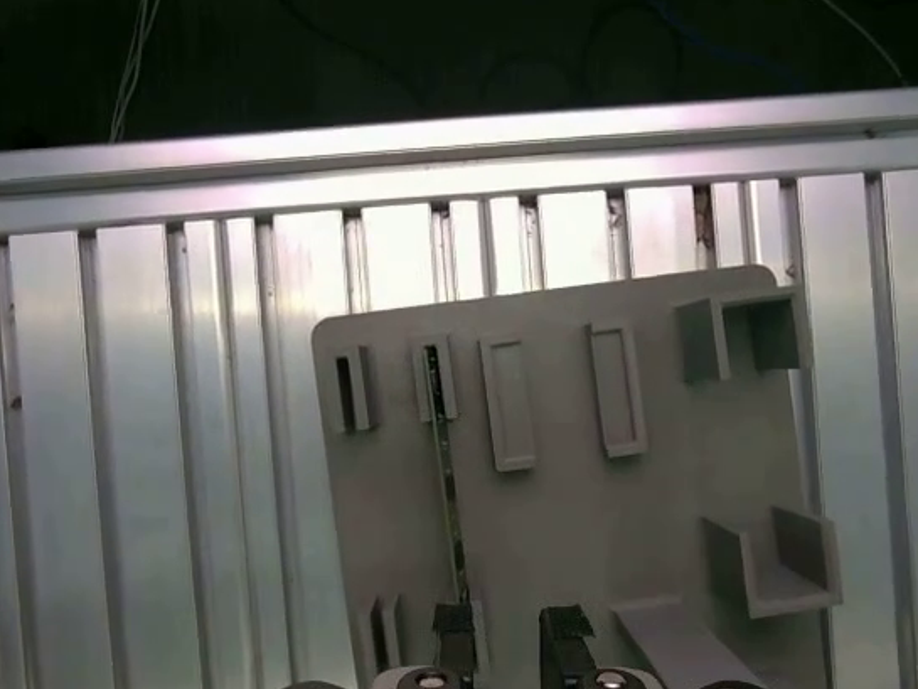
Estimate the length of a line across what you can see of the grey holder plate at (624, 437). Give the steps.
Real size: about 20.5 cm
Edges: (342, 556), (800, 497)
Size in pixels = sqrt((800 - 342)^2 + (556 - 497)^2) = 462 px
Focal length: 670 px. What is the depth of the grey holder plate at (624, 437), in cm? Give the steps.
Distance = focal length * real size / size in pixels = 670 * 20.5 / 462 = 29.7 cm
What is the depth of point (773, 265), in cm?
30.3
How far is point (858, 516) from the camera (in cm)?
30.3
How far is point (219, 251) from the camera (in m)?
0.301
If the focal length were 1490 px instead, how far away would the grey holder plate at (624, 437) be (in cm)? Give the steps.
Distance = focal length * real size / size in pixels = 1490 * 20.5 / 462 = 66.1 cm
